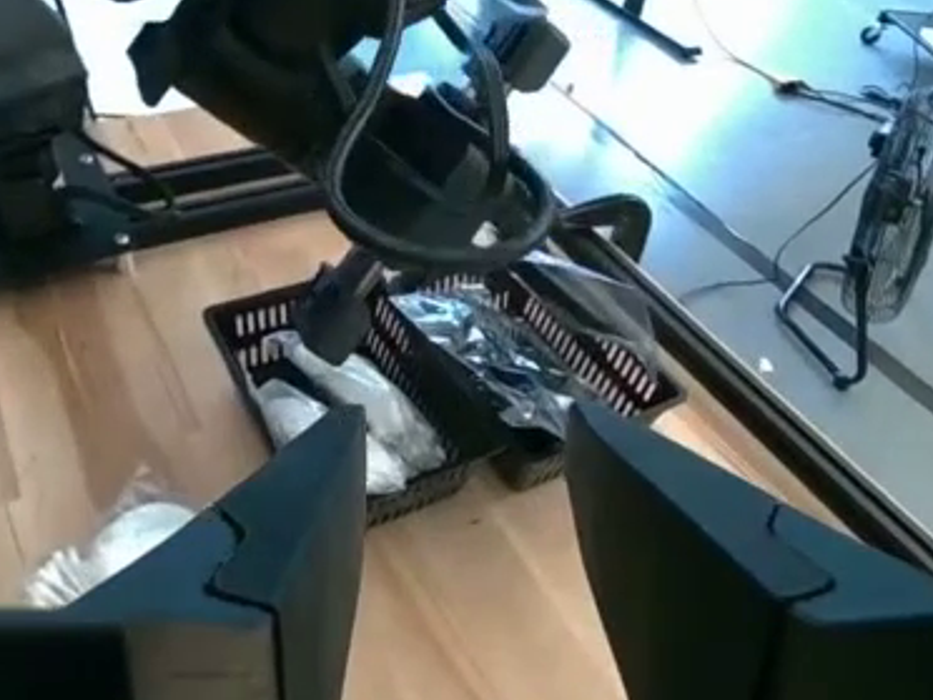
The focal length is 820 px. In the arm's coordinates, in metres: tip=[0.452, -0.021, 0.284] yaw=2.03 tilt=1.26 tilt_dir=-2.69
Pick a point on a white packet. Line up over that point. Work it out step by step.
White packet: pixel (390, 470)
Going straight down, the gripper lands: below the picture
Offset right in the picture ≈ -0.009 m
Offset up in the picture ≈ 0.182 m
Picture right, in the arm's axes = (cos(yaw), sin(yaw)) = (cos(2.03), sin(2.03)) = (-0.443, 0.896)
Picture up, in the arm's axes = (-sin(yaw), cos(yaw)) = (-0.896, -0.443)
Move = offset right * picture right + offset up * picture up = -0.009 * (-0.443, 0.896) + 0.182 * (-0.896, -0.443) = (-0.159, -0.089) m
Goal = tip + move = (0.452, -0.021) + (-0.159, -0.089) = (0.293, -0.110) m
Distance to move = sqrt((-0.159)^2 + (-0.089)^2) = 0.182 m
Lined up already (within 0.02 m)? 0.182 >= 0.02, so no
